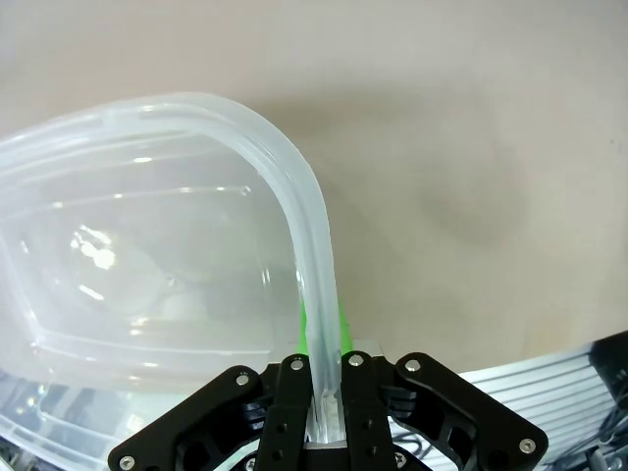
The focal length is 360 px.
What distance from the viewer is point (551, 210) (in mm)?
176

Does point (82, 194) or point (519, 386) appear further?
point (519, 386)

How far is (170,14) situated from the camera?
0.491 feet

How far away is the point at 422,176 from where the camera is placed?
0.579ft

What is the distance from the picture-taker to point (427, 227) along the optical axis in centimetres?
18.8

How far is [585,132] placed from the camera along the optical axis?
154 millimetres

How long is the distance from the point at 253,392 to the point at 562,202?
0.632ft

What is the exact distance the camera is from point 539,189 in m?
0.172

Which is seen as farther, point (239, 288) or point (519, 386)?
point (519, 386)

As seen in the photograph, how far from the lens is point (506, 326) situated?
0.211 meters

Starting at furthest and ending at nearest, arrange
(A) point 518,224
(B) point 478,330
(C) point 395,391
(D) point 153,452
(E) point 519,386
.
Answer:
(E) point 519,386 → (B) point 478,330 → (A) point 518,224 → (C) point 395,391 → (D) point 153,452

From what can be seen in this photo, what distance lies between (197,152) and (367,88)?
0.299 feet

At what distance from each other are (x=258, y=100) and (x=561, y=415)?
2.109 ft

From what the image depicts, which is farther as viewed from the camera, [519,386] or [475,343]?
[519,386]

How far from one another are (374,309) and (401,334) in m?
0.027

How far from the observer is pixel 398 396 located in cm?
10.1

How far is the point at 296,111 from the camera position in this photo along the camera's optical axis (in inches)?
6.63

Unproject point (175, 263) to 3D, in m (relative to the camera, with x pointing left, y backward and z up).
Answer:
(0.081, -0.196, -0.012)

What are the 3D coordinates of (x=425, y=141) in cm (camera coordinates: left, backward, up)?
(-5.6, -16.9, 5.1)

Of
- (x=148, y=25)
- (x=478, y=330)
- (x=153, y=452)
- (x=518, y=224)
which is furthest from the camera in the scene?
(x=478, y=330)

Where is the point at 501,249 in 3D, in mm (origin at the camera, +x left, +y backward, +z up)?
(-110, -189, -4)

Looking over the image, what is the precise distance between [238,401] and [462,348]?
0.177 meters

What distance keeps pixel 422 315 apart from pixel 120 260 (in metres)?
0.191
